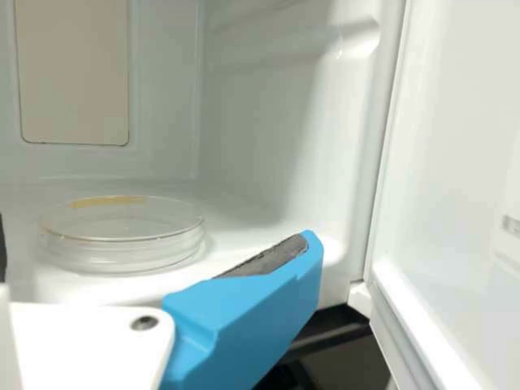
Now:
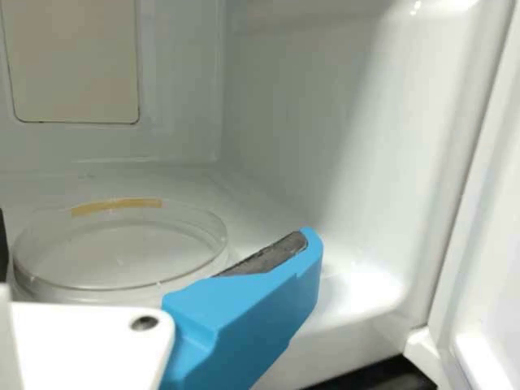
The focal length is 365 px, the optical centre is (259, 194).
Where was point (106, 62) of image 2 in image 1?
[103, 94]
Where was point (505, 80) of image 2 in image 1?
[395, 99]
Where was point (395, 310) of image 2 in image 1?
[337, 265]
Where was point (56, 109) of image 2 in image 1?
[57, 132]
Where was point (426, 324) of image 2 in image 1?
[362, 279]
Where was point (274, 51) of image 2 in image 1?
[243, 86]
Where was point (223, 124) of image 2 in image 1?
[200, 147]
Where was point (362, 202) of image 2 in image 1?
[312, 192]
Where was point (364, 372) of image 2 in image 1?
[318, 316]
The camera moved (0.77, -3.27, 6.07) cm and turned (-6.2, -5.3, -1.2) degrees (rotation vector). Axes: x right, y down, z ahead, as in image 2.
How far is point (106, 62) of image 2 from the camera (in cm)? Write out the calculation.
In image 1: (103, 94)
Lens distortion: small
Without the rotation = (103, 94) rotated by (6.2, 5.3, 1.2) degrees = (139, 51)
Shift in x = 139 - 106 = 33 px
Pixels from centre = 139 - 259 = -120 px
Depth = (focal length × move right - pixels from centre × move ahead) / shift = (365 × 0.77 - (-120) × 6.07) / 33 = (281.05 - (-728.4)) / 33 = 1009.45 / 33 = 30.6 cm
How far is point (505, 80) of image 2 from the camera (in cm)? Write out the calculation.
In image 1: (395, 99)
Lens distortion: small
Without the rotation = (395, 99) rotated by (6.2, 5.3, 1.2) degrees = (443, 54)
Shift in x = 443 - 505 = -62 px
Pixels from centre = 443 - 259 = 184 px
Depth = (focal length × move right - pixels from centre × move ahead) / shift = (365 × 0.77 - 184 × 6.07) / (-62) = (281.05 - 1116.88) / (-62) = -835.83 / (-62) = 13.5 cm
